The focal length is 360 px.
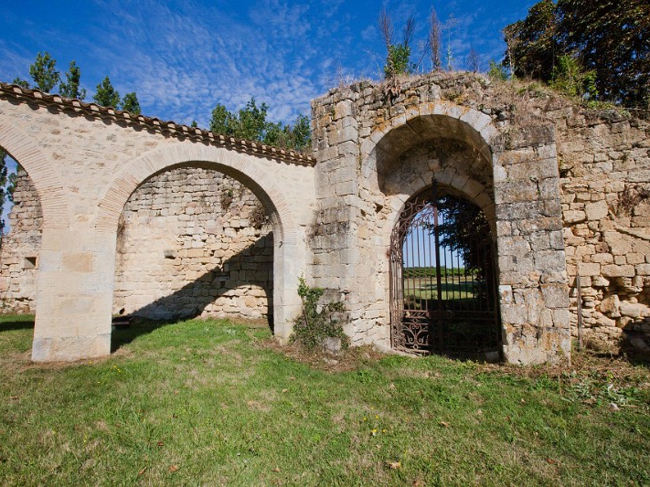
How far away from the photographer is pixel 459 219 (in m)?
7.28

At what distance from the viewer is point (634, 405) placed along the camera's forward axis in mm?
3928

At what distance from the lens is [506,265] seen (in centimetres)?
553

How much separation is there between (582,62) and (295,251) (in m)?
9.12

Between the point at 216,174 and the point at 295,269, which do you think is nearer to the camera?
the point at 295,269

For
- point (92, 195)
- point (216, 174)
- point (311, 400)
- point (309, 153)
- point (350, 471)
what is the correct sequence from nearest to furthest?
point (350, 471) < point (311, 400) < point (92, 195) < point (309, 153) < point (216, 174)

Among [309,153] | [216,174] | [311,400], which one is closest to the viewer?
[311,400]

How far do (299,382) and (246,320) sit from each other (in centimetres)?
452

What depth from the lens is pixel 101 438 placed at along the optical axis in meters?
3.29

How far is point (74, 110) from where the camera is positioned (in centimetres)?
550

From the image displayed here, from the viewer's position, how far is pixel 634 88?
8297 mm

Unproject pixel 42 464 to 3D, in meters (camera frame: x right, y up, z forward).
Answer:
(-2.23, -1.75, 2.86)

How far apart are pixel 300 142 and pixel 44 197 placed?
13056 millimetres

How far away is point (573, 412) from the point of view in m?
3.82

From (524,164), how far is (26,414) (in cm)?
711

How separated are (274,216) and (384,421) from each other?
4.46 meters

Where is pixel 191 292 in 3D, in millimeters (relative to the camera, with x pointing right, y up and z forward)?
(-3731, -1377, 10071)

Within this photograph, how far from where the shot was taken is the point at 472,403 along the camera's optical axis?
4.11 m

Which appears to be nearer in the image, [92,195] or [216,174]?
[92,195]

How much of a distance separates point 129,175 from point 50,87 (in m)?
17.3

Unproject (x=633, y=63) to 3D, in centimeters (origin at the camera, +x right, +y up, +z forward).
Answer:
(727, 425, 843)

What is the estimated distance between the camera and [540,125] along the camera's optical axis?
5.54m
